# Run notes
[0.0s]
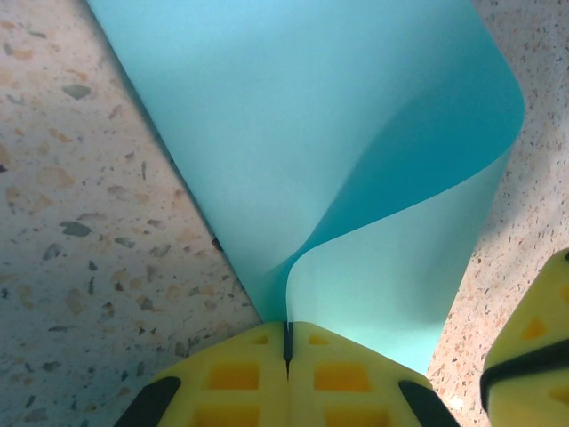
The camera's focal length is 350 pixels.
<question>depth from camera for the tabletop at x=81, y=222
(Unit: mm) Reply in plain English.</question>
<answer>It's about 68 millimeters away.</answer>
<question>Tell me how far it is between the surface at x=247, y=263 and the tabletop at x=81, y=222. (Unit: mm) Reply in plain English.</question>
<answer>Around 37 millimeters.</answer>
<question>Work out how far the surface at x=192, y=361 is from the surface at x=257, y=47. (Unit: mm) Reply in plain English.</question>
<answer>It's about 71 millimeters.</answer>
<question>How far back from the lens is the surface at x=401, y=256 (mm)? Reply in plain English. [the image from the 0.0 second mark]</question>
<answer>About 114 millimeters.</answer>
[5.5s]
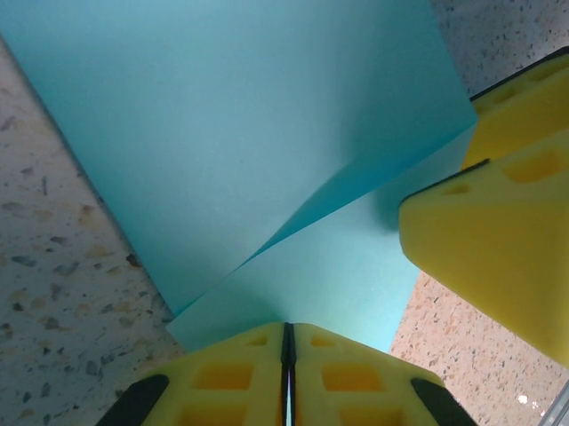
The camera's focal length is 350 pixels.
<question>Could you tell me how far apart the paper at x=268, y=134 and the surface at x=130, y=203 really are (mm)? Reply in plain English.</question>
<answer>Around 36 millimeters, point to point.</answer>
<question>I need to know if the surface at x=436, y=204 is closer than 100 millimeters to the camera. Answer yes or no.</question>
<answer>yes</answer>
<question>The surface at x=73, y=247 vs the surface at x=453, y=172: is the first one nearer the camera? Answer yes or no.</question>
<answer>yes</answer>
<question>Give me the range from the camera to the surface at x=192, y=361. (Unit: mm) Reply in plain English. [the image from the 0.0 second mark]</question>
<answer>The depth is 68 millimeters.</answer>
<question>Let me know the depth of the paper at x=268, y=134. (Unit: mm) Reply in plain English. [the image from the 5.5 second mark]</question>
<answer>Around 87 millimeters.</answer>
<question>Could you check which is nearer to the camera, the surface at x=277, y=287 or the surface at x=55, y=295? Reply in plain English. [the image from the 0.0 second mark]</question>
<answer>The closer one is the surface at x=55, y=295.</answer>
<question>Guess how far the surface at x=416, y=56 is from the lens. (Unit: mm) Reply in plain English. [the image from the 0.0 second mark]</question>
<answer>Close to 107 millimeters.</answer>
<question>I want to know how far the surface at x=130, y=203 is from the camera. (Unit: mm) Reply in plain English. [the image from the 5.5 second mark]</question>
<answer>76 millimeters from the camera.</answer>
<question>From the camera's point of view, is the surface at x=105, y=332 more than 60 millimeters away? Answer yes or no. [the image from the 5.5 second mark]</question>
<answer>yes</answer>
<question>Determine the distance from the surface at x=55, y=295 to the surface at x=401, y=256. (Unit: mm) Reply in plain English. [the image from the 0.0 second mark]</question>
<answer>Close to 96 millimeters.</answer>
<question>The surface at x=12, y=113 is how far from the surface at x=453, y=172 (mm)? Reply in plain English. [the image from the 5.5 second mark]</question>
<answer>Estimated: 108 millimeters.</answer>
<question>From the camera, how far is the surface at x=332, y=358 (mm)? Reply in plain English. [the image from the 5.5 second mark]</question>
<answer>Close to 70 millimeters.</answer>
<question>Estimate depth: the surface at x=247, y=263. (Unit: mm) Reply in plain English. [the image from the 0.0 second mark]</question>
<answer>Somewhere near 86 millimeters.</answer>
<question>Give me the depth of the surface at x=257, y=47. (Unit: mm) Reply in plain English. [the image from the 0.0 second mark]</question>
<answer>It's 81 millimeters away.</answer>
